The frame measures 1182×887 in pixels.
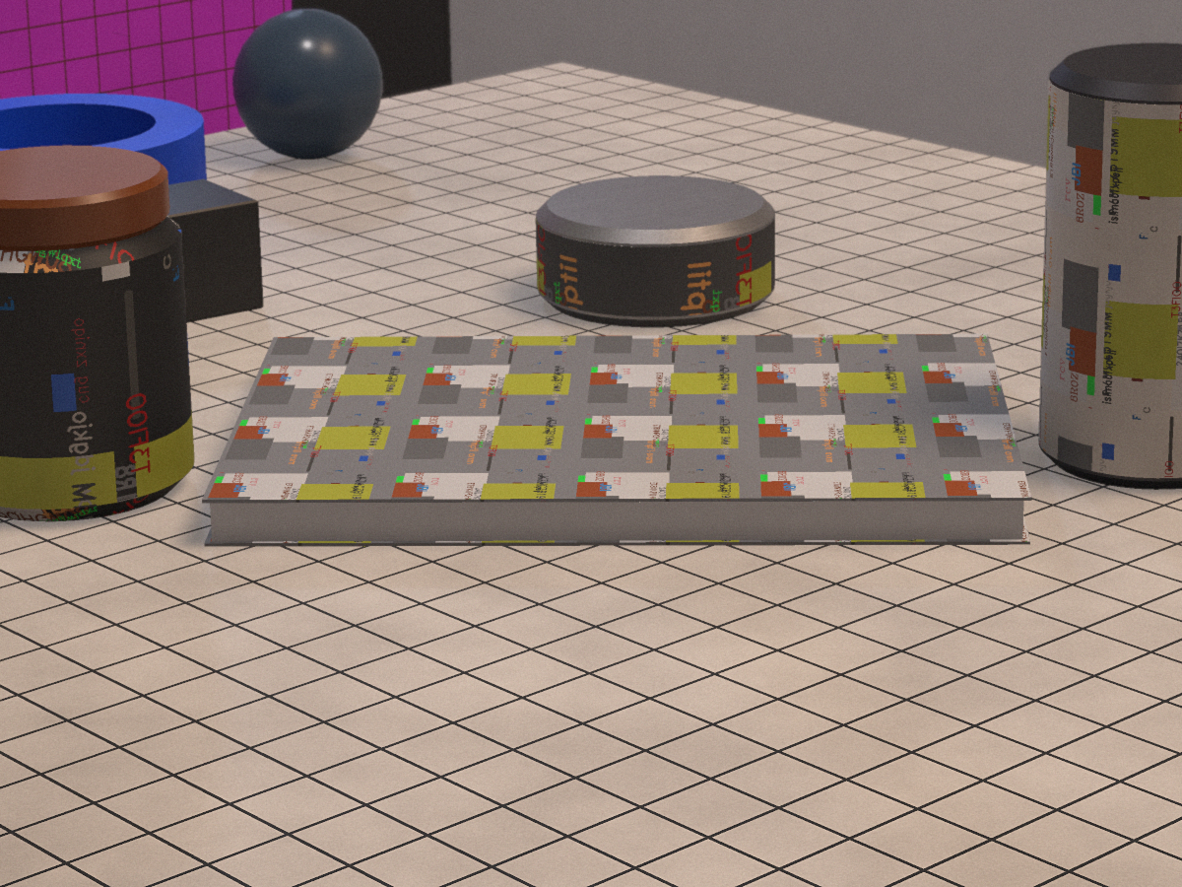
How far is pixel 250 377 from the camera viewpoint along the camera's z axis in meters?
1.092

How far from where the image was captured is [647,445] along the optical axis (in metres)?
0.974

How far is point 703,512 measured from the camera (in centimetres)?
93.2

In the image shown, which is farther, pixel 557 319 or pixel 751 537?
pixel 557 319

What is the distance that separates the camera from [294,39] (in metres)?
1.347

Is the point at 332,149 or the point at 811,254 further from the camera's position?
the point at 332,149

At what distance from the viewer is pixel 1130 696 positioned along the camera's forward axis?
82.6cm

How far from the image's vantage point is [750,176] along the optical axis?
1341 millimetres

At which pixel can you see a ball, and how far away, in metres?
[307,84], 1.343 metres

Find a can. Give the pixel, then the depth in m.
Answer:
[655,250], 1.126 m

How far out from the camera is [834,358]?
1054mm

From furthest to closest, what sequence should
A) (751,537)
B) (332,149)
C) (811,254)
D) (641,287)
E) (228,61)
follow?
(228,61) → (332,149) → (811,254) → (641,287) → (751,537)

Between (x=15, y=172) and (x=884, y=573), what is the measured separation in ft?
0.916

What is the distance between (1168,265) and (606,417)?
176 millimetres

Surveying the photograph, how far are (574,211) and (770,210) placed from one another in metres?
0.070

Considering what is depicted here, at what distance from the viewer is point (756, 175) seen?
134.2cm

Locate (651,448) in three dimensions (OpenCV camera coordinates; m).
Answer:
(0.018, 0.002, 0.971)

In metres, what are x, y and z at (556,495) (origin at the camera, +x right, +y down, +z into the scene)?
(-0.010, 0.015, 0.934)

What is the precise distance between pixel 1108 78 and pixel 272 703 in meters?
0.307
